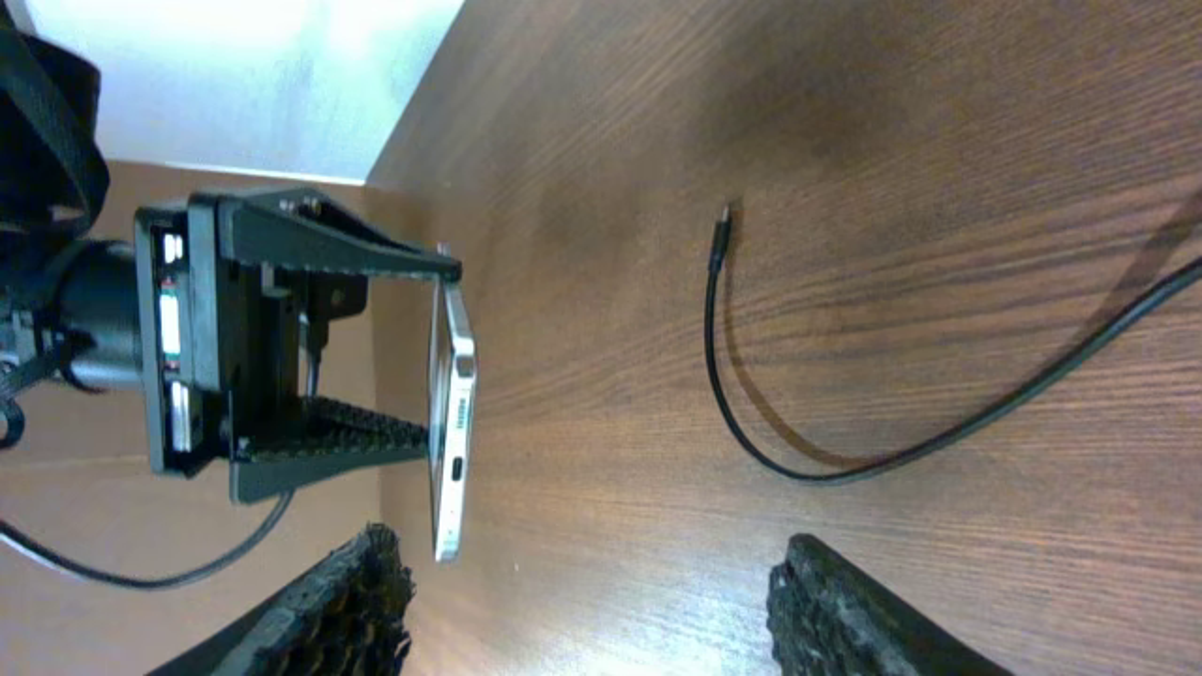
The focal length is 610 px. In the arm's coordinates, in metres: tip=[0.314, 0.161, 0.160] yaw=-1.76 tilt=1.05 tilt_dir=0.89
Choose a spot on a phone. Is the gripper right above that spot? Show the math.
Phone: at (453, 344)
Going straight down, the gripper lands at: (1058, 450)
Offset right in the image ~ -0.084 m
Offset up in the image ~ 0.032 m
Image right, in the arm's axes = (cos(yaw), sin(yaw)) = (cos(-1.76), sin(-1.76)) = (-0.188, -0.982)
Image up, in the arm's axes = (-sin(yaw), cos(yaw)) = (0.982, -0.188)
Move = offset right * image right + offset up * image up = -0.084 * (-0.188, -0.982) + 0.032 * (0.982, -0.188) = (0.047, 0.076) m
Target = tip + move = (0.314, 0.161) + (0.047, 0.076) = (0.361, 0.237) m
Distance to move = sqrt(0.047**2 + 0.076**2) = 0.089 m
Lined up (within 0.02 m)? 0.089 >= 0.02, so no
